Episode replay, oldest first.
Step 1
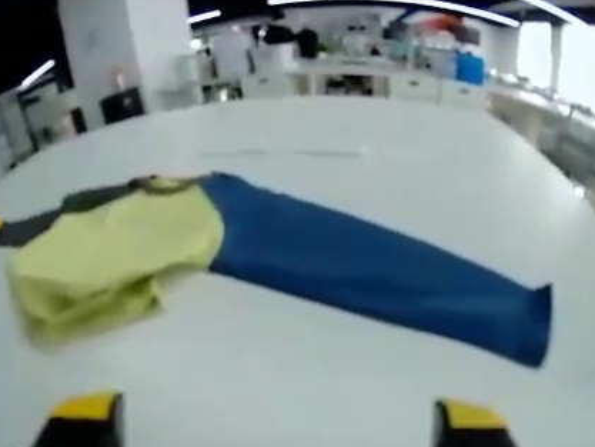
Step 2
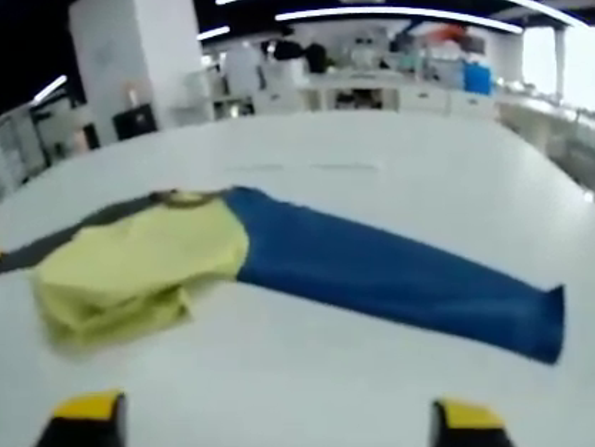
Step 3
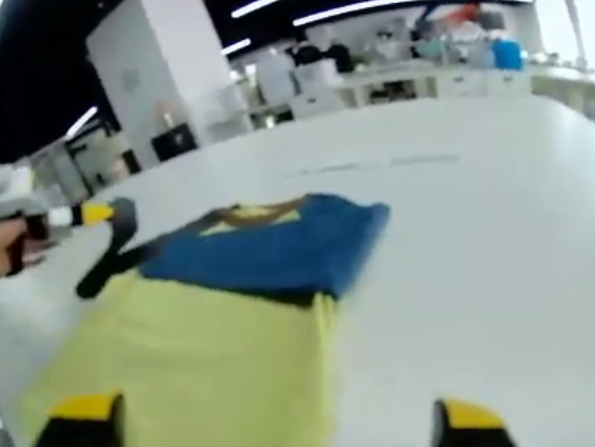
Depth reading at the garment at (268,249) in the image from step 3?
32.2 cm
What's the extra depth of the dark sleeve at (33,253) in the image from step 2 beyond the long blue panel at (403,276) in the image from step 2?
14.4 cm
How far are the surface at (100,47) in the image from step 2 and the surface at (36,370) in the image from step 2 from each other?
333.5 cm
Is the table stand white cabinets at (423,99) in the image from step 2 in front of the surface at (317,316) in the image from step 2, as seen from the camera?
no
